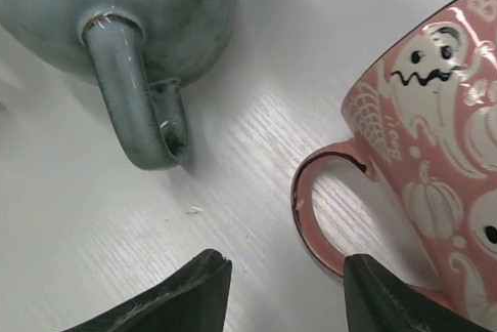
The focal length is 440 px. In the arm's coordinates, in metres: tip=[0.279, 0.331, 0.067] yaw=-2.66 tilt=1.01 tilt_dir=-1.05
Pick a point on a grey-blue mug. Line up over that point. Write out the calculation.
Grey-blue mug: at (139, 17)
Spot straight below the gripper: (293, 265)
Error right in the picture ≈ -0.047 m
Error up in the picture ≈ 0.079 m
Picture right, in the arm's axes = (cos(yaw), sin(yaw)) = (cos(-2.66), sin(-2.66)) = (-0.886, -0.463)
Picture up, in the arm's axes = (-sin(yaw), cos(yaw)) = (0.463, -0.886)
Move = error right * picture right + error up * picture up = -0.047 * (-0.886, -0.463) + 0.079 * (0.463, -0.886) = (0.078, -0.048) m
New position = tip + move = (0.279, 0.331) + (0.078, -0.048) = (0.357, 0.283) m
Length of the move = sqrt(0.078^2 + (-0.048)^2) = 0.092 m
Lined up to begin with (within 0.02 m)? 0.092 >= 0.02, so no
